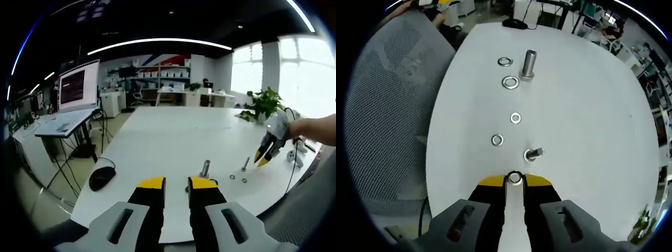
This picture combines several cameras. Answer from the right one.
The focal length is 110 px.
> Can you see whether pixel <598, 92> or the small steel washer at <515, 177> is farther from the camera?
pixel <598, 92>
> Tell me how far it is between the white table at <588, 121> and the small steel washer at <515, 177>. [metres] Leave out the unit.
0.195
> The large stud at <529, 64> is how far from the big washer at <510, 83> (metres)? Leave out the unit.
0.056
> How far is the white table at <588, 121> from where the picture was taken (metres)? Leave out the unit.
0.200
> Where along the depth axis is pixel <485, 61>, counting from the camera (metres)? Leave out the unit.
0.240
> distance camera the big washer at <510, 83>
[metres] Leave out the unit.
0.217
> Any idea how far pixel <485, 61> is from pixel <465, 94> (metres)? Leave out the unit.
0.104
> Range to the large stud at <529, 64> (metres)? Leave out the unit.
0.183
